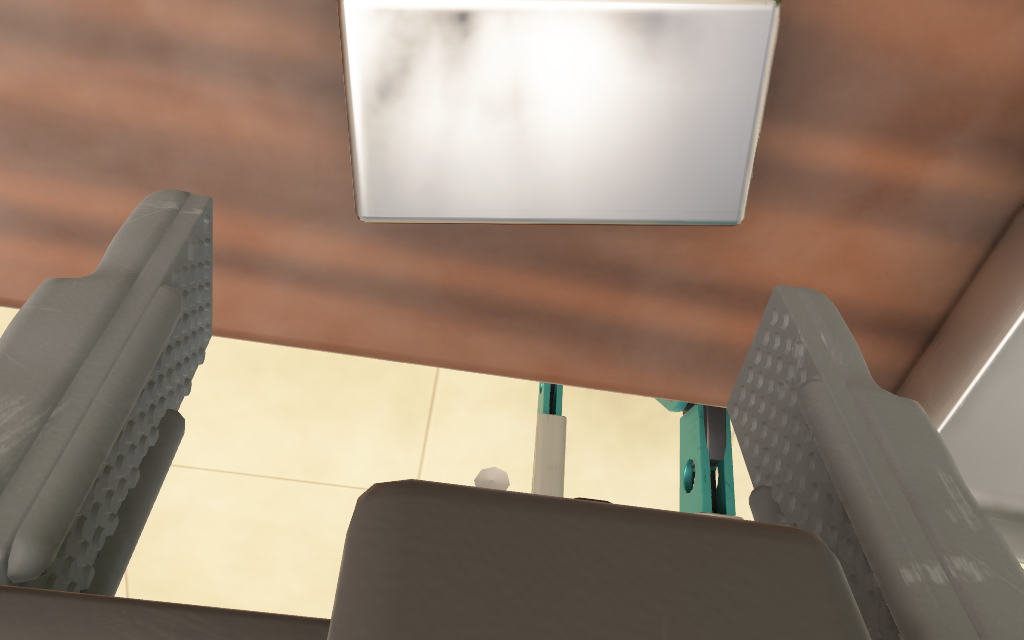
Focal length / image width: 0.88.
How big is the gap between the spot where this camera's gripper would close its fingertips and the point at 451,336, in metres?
0.183

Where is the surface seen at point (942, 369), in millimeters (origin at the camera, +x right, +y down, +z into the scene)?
(157, 18, 330)

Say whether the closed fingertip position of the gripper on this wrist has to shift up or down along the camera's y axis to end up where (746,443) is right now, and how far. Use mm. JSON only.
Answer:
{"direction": "down", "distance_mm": 23}

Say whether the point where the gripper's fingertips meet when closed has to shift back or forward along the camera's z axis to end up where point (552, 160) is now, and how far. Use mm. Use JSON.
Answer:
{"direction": "forward", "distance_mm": 105}

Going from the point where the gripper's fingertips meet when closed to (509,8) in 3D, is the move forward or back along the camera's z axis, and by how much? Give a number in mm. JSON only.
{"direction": "forward", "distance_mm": 81}

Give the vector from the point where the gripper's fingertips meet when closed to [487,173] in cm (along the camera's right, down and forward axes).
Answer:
(-0.3, -4.1, 10.7)

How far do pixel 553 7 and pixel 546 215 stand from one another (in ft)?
0.202

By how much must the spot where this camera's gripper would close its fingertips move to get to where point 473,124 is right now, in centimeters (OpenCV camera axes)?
(-0.7, -5.4, 9.9)

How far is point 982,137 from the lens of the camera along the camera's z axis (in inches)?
11.77

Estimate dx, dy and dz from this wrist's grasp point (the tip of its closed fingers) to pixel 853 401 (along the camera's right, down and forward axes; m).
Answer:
(0.053, 0.014, -0.028)

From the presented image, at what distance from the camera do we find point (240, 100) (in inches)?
11.34

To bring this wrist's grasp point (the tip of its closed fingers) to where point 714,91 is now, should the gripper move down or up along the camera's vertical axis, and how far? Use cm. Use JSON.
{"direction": "up", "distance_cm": 6.2}

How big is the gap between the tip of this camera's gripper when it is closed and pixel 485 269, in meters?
0.167

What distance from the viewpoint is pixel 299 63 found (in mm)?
282

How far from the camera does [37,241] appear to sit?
1.033 ft

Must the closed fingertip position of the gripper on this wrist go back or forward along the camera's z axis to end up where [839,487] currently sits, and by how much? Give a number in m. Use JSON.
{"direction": "back", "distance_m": 0.040}

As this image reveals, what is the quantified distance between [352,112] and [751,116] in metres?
0.113

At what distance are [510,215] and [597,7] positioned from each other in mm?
66

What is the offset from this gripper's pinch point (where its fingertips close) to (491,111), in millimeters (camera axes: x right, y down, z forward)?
(-2, -57, 97)

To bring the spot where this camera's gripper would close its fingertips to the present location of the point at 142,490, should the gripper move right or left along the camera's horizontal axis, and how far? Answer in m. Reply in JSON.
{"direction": "left", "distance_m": 0.046}
